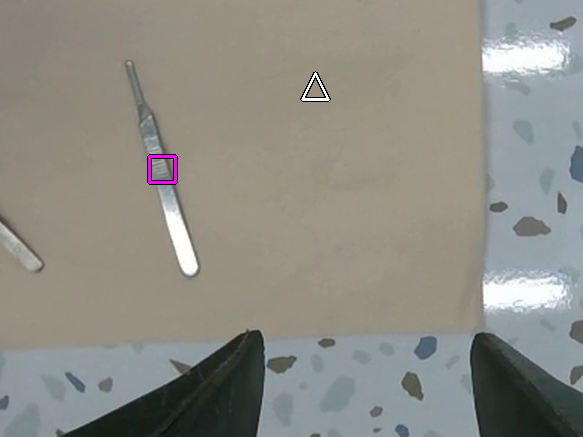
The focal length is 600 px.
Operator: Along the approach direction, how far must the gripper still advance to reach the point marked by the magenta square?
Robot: 184 mm
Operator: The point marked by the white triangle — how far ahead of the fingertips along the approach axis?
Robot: 210 mm
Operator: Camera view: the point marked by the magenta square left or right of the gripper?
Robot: Left
